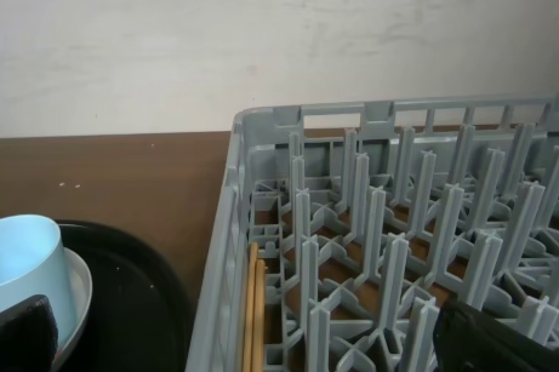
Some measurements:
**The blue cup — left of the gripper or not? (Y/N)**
Y.

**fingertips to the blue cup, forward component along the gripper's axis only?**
15.9cm.

